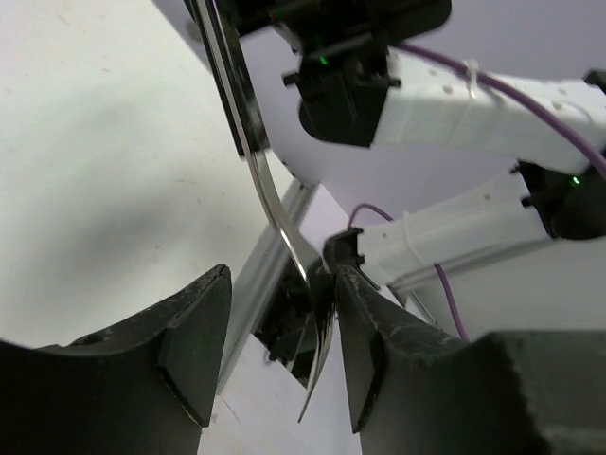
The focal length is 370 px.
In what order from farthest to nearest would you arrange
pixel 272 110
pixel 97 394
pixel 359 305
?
pixel 272 110 > pixel 359 305 > pixel 97 394

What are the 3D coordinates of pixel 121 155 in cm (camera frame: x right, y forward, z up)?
(-20.3, 43.0, 8.7)

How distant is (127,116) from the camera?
45.8cm

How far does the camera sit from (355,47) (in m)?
0.250

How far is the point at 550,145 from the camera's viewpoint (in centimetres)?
29.3

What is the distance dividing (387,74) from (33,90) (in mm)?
354

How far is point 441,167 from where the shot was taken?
698 mm

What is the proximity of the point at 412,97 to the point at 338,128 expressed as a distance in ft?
0.188

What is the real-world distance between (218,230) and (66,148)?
19.9 cm

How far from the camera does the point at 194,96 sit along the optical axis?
574 millimetres

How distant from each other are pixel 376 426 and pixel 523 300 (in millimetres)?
847

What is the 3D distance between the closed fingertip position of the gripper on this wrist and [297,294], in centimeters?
39.5

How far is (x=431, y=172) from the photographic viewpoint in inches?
27.94

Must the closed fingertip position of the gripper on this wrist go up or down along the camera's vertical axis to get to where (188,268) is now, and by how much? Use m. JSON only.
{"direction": "down", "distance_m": 0.028}

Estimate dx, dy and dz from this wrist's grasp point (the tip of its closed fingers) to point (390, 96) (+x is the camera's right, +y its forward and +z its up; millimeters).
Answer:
(73, 115, 113)

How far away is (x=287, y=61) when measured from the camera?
649mm

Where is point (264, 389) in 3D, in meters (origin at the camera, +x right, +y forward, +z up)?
(-0.039, 0.459, -0.196)

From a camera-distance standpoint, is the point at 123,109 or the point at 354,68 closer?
the point at 354,68

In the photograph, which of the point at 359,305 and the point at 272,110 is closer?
the point at 359,305

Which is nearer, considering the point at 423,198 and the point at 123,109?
the point at 123,109

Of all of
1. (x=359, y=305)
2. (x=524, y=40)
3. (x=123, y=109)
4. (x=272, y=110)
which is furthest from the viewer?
(x=272, y=110)

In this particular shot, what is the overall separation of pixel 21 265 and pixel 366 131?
0.307 m

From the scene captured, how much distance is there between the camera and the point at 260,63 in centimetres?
66.3

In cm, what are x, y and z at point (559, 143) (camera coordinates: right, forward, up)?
(20.8, 29.0, 6.9)

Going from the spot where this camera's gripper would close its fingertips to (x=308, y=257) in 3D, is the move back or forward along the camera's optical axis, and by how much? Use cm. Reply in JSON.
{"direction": "back", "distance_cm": 2.0}

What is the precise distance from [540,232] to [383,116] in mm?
214

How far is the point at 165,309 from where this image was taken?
0.313 ft
